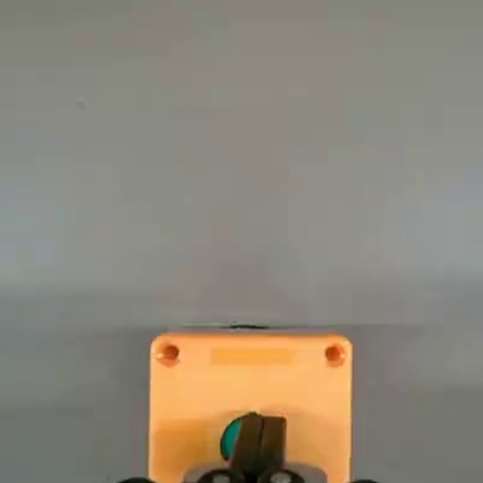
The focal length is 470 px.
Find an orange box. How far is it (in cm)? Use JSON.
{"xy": [186, 411], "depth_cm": 17.3}
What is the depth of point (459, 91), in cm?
24.2
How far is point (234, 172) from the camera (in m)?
0.235
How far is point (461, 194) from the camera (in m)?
0.243
